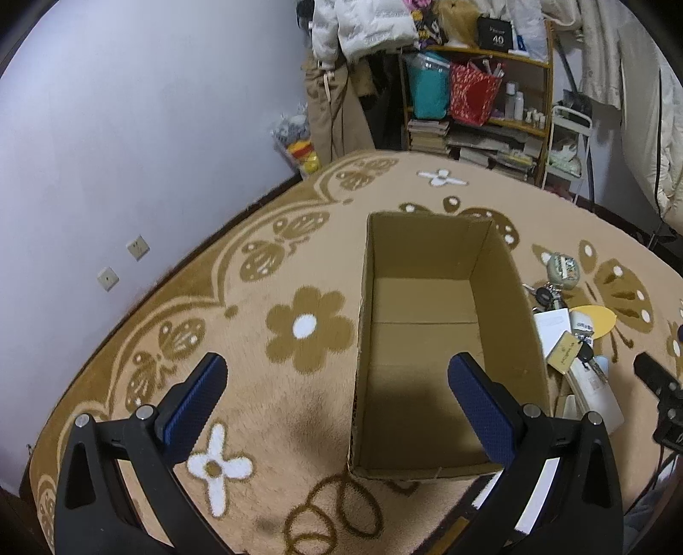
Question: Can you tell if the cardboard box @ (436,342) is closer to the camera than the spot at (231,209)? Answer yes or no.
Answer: Yes

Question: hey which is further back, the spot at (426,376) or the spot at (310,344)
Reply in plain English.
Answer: I'd go with the spot at (310,344).

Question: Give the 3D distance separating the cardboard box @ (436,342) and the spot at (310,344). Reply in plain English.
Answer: My estimate is 14.9 centimetres.

